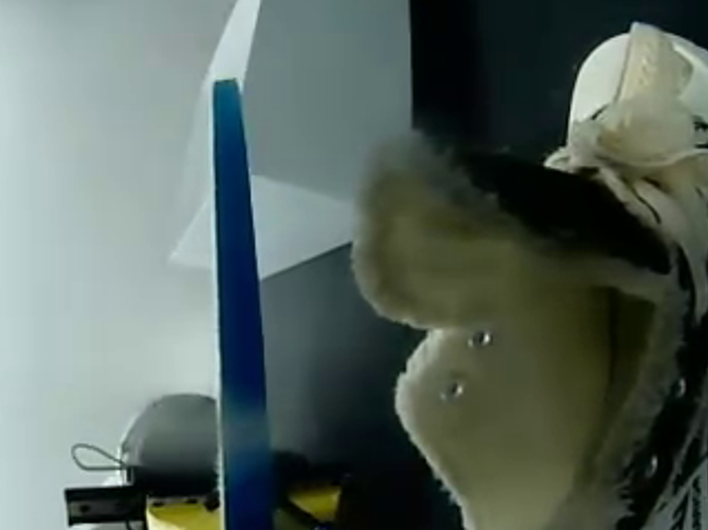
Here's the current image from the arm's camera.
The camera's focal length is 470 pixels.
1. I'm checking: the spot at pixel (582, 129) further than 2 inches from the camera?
yes
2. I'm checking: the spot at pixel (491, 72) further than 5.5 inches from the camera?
yes
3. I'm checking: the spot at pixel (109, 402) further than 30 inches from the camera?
yes
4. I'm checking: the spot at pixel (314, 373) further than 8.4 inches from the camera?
yes
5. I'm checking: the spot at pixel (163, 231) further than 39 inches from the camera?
yes
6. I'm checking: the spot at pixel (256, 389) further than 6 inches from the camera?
no
